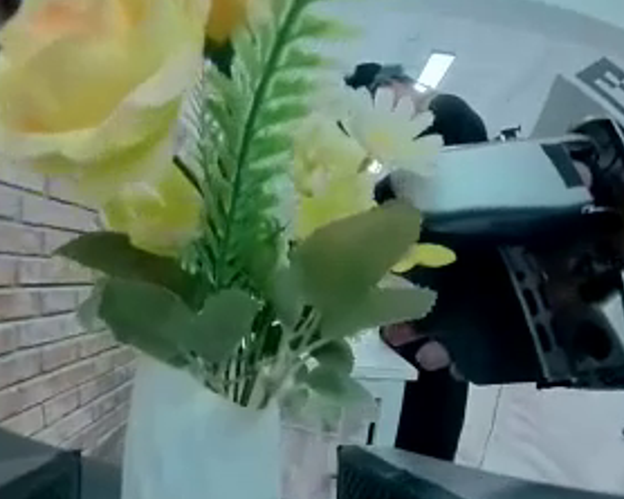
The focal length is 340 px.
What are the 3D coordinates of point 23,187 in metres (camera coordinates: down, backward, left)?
(-0.128, -0.462, 0.498)

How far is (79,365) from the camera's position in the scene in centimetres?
61.8

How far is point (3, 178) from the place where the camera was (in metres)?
0.413

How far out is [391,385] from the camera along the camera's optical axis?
0.842 m

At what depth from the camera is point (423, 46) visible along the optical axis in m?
2.964

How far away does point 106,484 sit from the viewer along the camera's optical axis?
0.248 m

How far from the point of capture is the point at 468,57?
3.068 metres

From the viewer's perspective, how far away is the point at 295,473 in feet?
4.926

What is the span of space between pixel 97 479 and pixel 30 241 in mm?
458

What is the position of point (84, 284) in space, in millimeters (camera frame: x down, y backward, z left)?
(70, -652, 512)

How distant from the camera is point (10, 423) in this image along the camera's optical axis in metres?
0.389

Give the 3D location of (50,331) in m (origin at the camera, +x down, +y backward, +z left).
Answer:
(0.156, -0.529, 0.513)

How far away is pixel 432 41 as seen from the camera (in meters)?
2.903

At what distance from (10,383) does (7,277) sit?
0.192 meters
